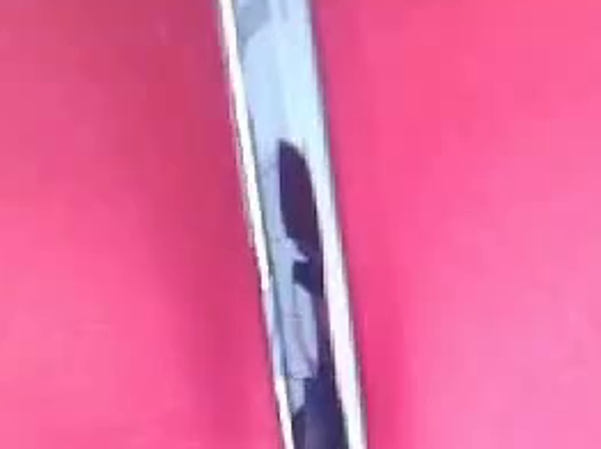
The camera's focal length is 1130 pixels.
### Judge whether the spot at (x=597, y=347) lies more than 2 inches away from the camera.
Yes

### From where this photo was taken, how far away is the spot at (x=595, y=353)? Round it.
5 inches

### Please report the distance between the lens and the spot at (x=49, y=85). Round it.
5 inches

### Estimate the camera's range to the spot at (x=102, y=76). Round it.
5 inches

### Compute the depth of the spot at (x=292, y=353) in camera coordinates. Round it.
5 inches

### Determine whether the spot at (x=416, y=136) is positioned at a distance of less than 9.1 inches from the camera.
Yes

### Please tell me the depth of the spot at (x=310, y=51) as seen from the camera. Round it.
5 inches

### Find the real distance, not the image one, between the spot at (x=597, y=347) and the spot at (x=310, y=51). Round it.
2 inches

